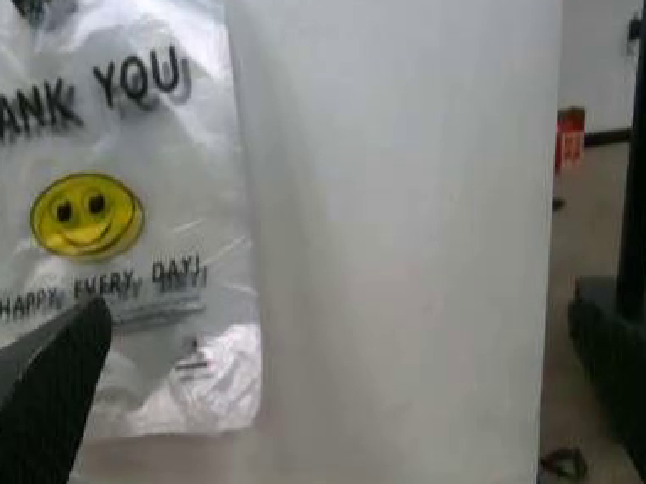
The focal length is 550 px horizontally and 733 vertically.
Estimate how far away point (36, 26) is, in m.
0.496
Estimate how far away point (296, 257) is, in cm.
59.9
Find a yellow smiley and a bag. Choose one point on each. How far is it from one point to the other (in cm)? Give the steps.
Yellow smiley: pixel (88, 216), depth: about 53.3 cm
Bag: pixel (66, 137), depth: about 51.8 cm
Gap across the image: about 5.7 cm
Depth gap = 53.3 - 51.8 = 1.5 cm
Distance = sqrt(gap across the image^2 + depth gap^2) = sqrt(5.7^2 + 1.5^2) = 5.9 cm
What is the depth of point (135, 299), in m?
0.544
